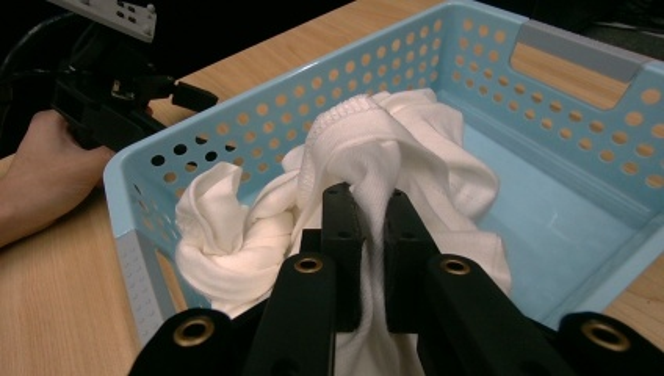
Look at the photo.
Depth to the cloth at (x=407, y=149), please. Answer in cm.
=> 12.6
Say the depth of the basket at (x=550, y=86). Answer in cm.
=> 24.4
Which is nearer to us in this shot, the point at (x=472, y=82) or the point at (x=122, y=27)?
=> point at (x=122, y=27)
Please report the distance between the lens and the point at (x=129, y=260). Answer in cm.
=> 15.0
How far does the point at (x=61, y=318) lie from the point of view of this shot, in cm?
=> 22.8
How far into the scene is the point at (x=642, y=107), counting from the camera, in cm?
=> 20.2
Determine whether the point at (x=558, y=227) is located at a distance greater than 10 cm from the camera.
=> yes
